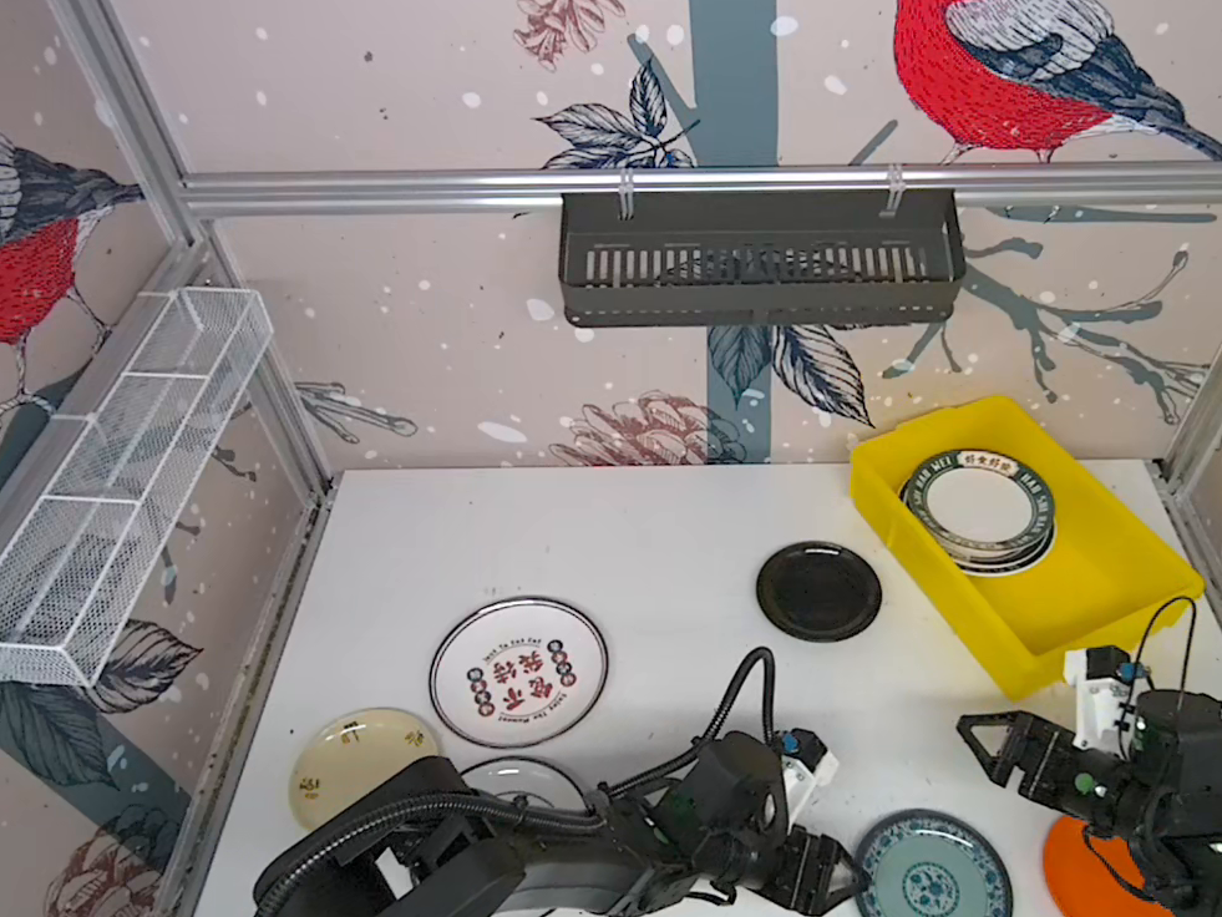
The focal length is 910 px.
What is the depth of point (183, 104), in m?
0.915
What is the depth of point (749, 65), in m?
0.911
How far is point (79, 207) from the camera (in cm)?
84.9
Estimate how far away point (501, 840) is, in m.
0.502
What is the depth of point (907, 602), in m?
1.111
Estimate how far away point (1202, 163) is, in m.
0.969
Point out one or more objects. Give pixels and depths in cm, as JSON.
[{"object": "horizontal aluminium bar", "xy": [216, 191], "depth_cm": 95.7}, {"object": "white wire mesh basket", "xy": [111, 477], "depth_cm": 81.0}, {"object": "black hanging basket", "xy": [618, 266], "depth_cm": 97.0}, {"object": "black round plate", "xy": [822, 593], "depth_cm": 108.2}]
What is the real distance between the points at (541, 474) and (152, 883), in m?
0.659
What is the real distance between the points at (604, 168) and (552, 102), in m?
0.086
